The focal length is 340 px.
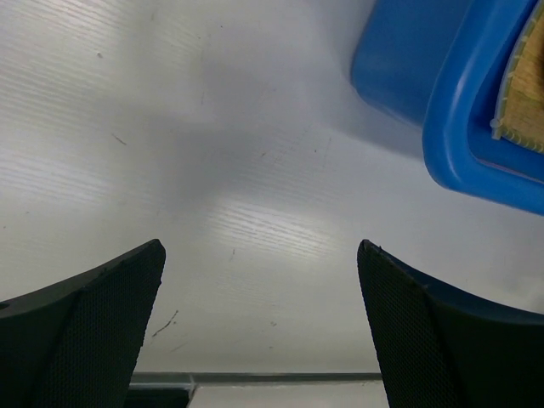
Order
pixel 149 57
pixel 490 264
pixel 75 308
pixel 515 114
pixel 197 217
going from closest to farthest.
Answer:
pixel 75 308 → pixel 149 57 → pixel 197 217 → pixel 515 114 → pixel 490 264

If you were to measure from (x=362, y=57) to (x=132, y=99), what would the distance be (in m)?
0.178

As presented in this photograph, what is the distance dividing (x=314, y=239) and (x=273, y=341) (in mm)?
148

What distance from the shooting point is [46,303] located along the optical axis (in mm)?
80

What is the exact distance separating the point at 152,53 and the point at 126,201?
0.376 feet

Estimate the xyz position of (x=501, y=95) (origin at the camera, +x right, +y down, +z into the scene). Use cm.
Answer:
(22.5, -10.9, 32.4)

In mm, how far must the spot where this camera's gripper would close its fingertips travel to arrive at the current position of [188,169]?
147

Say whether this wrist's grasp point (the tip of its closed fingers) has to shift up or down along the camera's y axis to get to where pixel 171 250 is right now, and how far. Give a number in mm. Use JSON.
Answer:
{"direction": "down", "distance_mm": 23}

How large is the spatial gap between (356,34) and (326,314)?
1.031 feet

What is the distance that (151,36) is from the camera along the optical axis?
0.223 meters

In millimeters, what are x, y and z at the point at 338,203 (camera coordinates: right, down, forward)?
(68, -4, 343)

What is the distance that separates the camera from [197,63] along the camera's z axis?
0.240 meters

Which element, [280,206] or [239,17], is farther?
[280,206]

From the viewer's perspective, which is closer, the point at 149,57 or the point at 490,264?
the point at 149,57

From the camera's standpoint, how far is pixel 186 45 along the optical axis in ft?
0.764

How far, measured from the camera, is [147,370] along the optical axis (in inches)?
14.20

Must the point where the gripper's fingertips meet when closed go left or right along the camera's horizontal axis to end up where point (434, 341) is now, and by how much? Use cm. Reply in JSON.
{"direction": "right", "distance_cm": 4.4}

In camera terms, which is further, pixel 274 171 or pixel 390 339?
pixel 274 171

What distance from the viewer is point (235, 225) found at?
12.35 inches

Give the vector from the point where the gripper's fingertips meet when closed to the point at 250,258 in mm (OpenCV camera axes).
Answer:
(-16, 35, 188)

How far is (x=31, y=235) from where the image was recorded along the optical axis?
0.837ft

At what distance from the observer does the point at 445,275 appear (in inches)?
18.45

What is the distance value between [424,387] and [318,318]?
1.143ft

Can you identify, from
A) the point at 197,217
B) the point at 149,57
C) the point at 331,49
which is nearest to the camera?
the point at 149,57

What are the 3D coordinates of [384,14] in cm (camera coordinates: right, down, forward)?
(8.3, -14.2, 24.4)

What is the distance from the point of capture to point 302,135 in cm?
29.5
